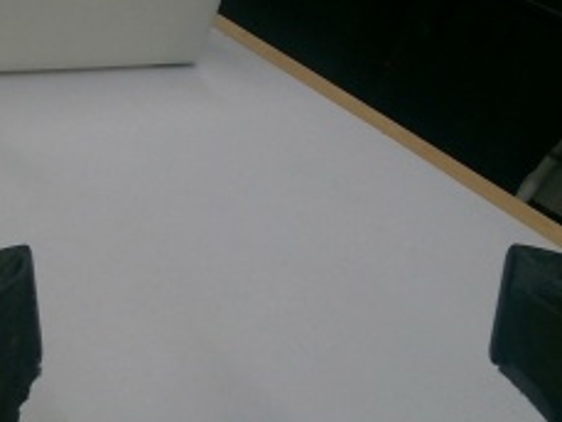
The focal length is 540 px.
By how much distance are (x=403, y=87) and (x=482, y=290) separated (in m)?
1.44

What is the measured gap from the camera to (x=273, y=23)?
166.6 centimetres

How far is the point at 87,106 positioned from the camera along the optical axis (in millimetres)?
337

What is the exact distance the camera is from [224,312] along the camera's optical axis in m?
0.23

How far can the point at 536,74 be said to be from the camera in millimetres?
1755

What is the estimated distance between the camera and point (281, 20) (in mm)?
1652

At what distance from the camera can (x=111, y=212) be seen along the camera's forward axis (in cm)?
26.2

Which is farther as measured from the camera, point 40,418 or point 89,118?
point 89,118

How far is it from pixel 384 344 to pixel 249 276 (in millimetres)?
72

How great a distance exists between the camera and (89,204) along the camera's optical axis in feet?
0.85

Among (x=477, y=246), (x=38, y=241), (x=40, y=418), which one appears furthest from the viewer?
(x=477, y=246)

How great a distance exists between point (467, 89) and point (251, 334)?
178.6cm

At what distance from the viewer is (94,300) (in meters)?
0.21

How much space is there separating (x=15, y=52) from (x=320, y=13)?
4.545 feet

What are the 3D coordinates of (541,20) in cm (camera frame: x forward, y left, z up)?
(110.4, -49.3, 36.4)

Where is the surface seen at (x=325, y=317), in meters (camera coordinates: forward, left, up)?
(0.258, -0.020, -0.051)

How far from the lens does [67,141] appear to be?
0.978 feet

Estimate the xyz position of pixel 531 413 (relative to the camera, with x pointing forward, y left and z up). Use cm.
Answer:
(25.8, -11.5, -9.4)

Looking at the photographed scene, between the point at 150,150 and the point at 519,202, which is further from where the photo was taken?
the point at 519,202

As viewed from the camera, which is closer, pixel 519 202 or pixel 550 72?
pixel 519 202

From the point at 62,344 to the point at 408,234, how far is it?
234 millimetres

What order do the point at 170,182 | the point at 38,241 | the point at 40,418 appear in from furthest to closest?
the point at 170,182 → the point at 38,241 → the point at 40,418

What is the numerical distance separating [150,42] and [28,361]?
35.5 centimetres
